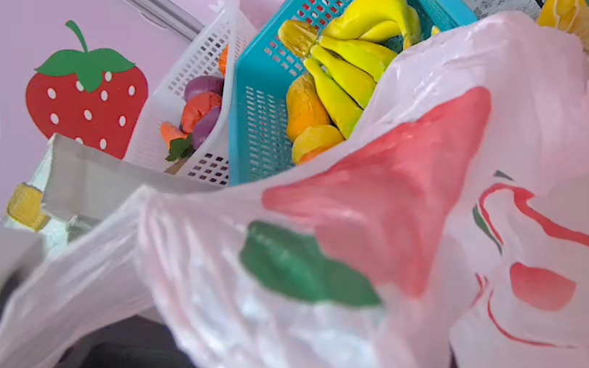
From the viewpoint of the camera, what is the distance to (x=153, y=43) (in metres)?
0.94

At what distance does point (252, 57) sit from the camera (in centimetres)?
64.6

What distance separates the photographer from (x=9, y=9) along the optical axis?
825 millimetres

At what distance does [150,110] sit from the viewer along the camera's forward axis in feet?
2.99

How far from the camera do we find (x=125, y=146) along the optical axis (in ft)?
2.99

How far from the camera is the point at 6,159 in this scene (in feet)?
2.71

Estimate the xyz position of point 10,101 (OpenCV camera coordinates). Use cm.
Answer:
(-39.3, -12.4, 82.8)

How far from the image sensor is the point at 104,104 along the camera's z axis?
2.937 feet

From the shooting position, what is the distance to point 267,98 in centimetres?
63.5

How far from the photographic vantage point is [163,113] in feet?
2.98
